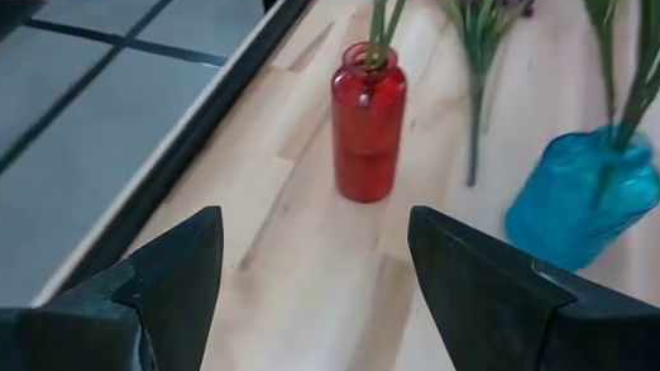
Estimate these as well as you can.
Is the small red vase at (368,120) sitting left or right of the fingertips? right
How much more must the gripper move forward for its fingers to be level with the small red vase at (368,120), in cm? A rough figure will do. 17 cm
